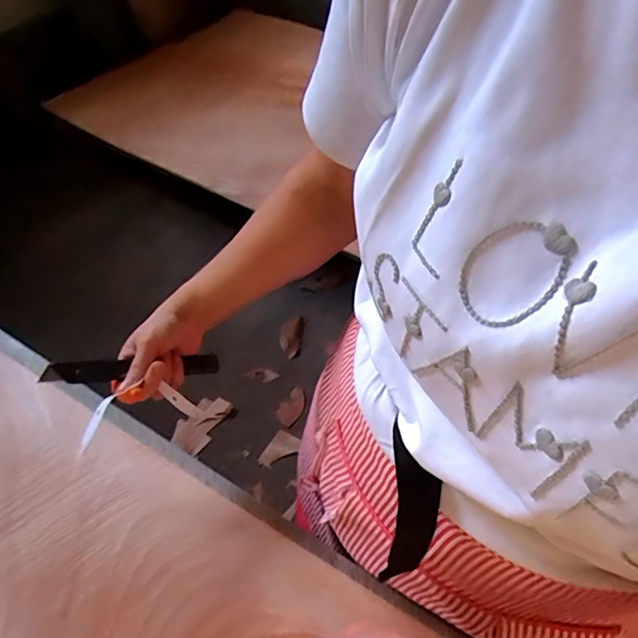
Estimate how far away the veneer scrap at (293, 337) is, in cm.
159.3
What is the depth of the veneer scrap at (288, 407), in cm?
147.1
